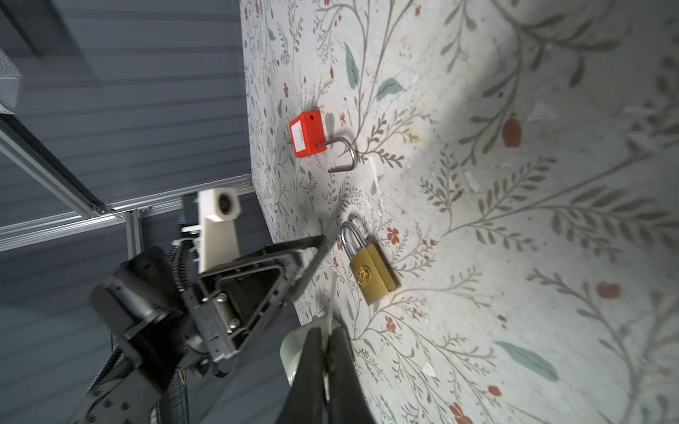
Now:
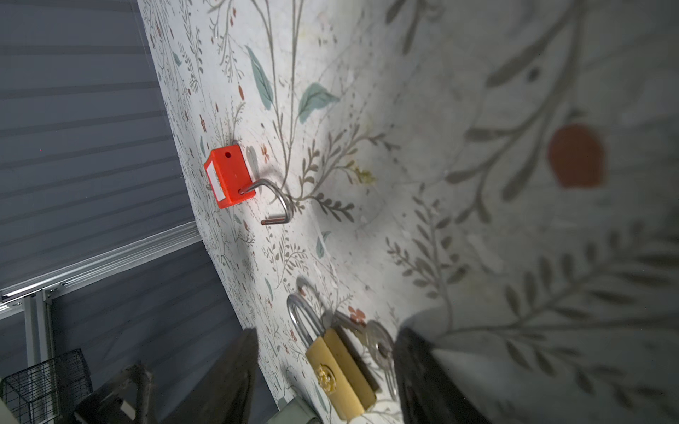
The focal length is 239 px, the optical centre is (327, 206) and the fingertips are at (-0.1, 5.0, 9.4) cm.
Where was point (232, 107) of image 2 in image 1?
[320, 82]
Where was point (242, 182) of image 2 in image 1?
[319, 139]
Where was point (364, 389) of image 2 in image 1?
[389, 281]
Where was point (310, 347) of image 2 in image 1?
[354, 257]
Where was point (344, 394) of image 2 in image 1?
[376, 283]
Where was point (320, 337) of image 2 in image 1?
[363, 248]
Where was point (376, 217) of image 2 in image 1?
[417, 164]
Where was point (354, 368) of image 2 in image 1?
[385, 269]
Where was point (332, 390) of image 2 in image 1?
[368, 281]
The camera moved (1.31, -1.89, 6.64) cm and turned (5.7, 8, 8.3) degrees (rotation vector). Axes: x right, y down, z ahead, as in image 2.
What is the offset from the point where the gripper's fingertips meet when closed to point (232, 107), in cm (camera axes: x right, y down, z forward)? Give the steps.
Same point in image 1: (320, 82)
Lens distortion: small
With the camera's turn undone = (320, 82) rotated by (-5.7, -8, -8.3) degrees = (272, 113)
Parallax in x = 272 − 232 = 40 px
Pixels from centre = 272 − 327 = -55 px
Depth = (focal length × move right − pixels from centre × move ahead) ÷ parallax = (239 × 1.31 − (-55) × 6.64) ÷ 40 = (313.09 − (-365.2)) ÷ 40 = 678.29 ÷ 40 = 17.0 cm
Right of the camera ≈ -6.7 cm
Down from the camera ≈ -6.6 cm
Offset = (right, down, depth) − fingertips = (-6.7, -6.6, 17.0) − (-0.1, 5.0, 9.4) = (-6.6, -11.6, 7.6) cm
Between the fingers? no
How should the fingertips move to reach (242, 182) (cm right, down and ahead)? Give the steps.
Same point in image 1: (319, 139)
Lens distortion: small
With the camera's turn undone = (319, 139) rotated by (-5.7, -8, -8.3) degrees = (278, 167)
Parallax in x = 278 − 242 = 36 px
Pixels from centre = 278 − 327 = -49 px
Depth = (focal length × move right − pixels from centre × move ahead) ÷ parallax = (239 × 1.31 − (-49) × 6.64) ÷ 36 = (313.09 − (-325.36)) ÷ 36 = 638.45 ÷ 36 = 17.7 cm
Right of the camera = (x − centre x) × depth ÷ focal length = (242 − 327) × 17.7 ÷ 239 = -6.3 cm
Down from the camera = (y − centre y) × depth ÷ focal length = (182 − 206) × 17.7 ÷ 239 = -1.8 cm
Offset = (right, down, depth) − fingertips = (-6.3, -1.8, 17.7) − (-0.1, 5.0, 9.4) = (-6.2, -6.8, 8.3) cm
Between the fingers? no
